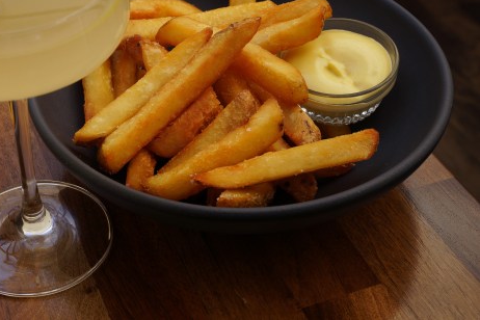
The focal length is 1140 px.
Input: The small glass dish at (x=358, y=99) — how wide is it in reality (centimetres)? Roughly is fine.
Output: 5cm
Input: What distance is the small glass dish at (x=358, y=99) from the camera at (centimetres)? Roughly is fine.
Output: 54cm
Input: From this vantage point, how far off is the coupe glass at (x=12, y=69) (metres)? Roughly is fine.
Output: 0.42m
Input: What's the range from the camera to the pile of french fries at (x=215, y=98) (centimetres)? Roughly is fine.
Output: 50cm
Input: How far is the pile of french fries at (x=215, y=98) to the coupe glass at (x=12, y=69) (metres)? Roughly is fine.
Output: 0.11m
